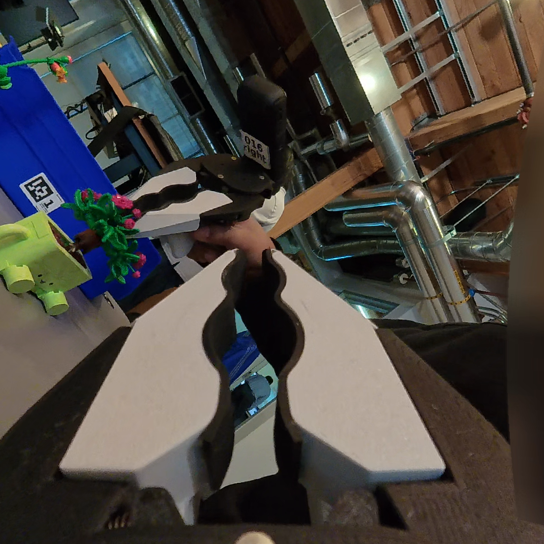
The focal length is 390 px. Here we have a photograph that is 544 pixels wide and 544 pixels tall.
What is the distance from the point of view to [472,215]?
3.322m

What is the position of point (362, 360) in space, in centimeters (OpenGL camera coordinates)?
(2.0, -1.9, -8.6)

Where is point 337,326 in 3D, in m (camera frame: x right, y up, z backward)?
(0.016, -0.013, -0.095)

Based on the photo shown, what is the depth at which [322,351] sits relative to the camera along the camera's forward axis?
0.288ft

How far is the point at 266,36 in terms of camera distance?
4.417 metres

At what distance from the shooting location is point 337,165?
4183 millimetres

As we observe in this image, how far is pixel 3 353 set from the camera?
0.192 m

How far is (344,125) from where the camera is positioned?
11.441ft

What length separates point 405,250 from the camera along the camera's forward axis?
9.943 ft

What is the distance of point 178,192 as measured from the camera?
1.196ft

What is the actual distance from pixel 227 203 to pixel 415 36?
344.4 cm

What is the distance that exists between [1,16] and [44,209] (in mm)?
5848

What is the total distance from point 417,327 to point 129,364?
431 mm

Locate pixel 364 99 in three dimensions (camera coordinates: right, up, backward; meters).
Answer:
(0.630, 1.169, -2.756)

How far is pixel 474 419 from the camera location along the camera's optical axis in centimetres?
7.3

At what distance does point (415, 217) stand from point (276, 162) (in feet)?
8.553
